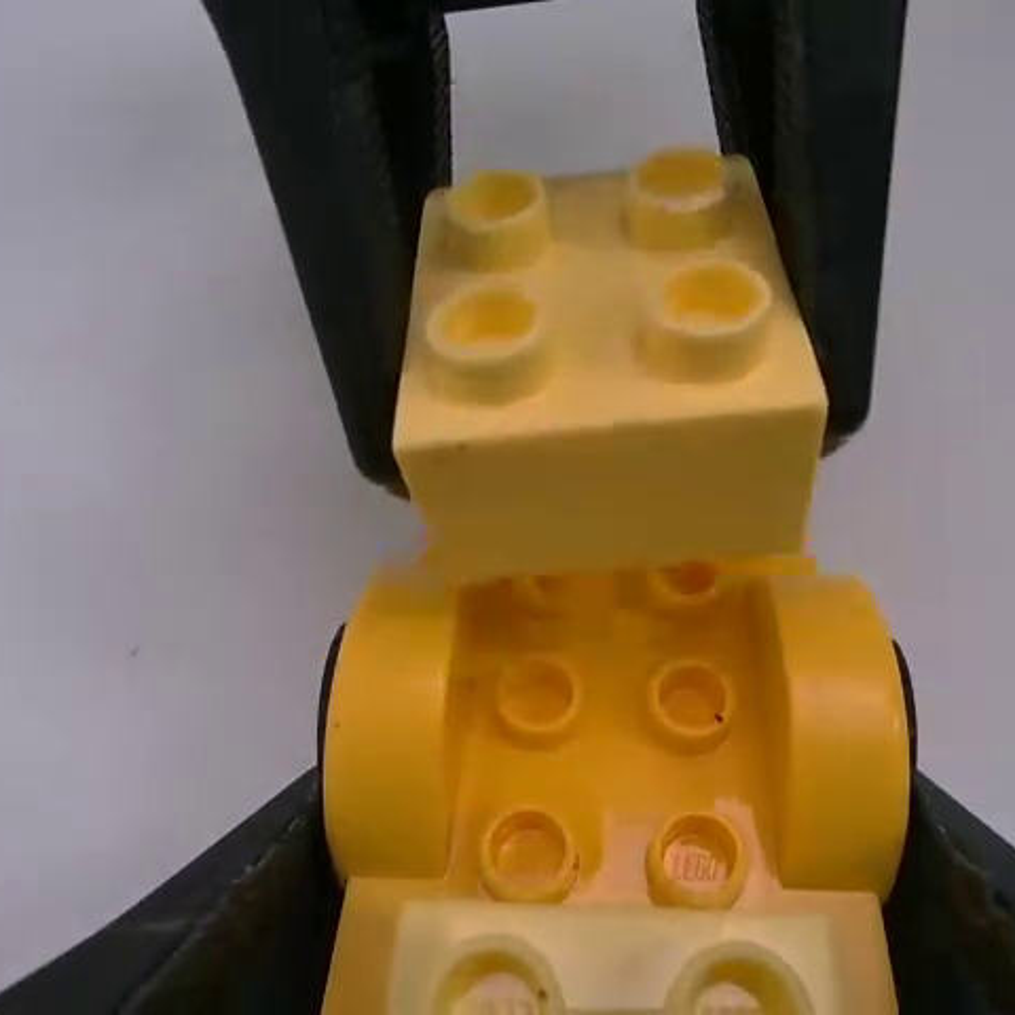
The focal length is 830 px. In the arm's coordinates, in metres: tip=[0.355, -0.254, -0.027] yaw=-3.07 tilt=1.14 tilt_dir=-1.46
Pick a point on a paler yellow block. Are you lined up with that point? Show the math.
Paler yellow block: pixel (610, 407)
Where the gripper would land if lowered straight down: (601, 815)
Error right in the picture ~ 0.005 m
Error up in the picture ~ 0.013 m
Picture right, in the arm's axes = (cos(yaw), sin(yaw)) = (cos(-3.07), sin(-3.07)) = (-0.997, -0.072)
Picture up, in the arm's axes = (-sin(yaw), cos(yaw)) = (0.072, -0.997)
Move = error right * picture right + error up * picture up = 0.005 * (-0.997, -0.072) + 0.013 * (0.072, -0.997) = (-0.004, -0.013) m
Target = tip + move = (0.355, -0.254) + (-0.004, -0.013) = (0.351, -0.267) m
Length of the move = sqrt((-0.004)**2 + (-0.013)**2) = 0.014 m
Lined up (within 0.02 m)? 0.014 < 0.02, so yes
